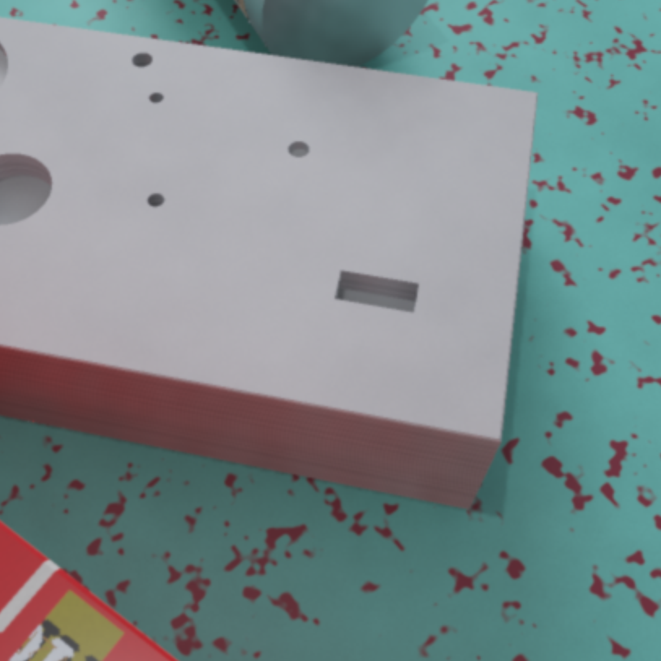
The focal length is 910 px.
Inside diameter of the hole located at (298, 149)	0.6 cm
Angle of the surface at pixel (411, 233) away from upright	90°
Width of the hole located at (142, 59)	0.7 cm
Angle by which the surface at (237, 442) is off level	90°
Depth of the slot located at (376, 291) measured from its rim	0.8 cm
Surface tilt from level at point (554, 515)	0°
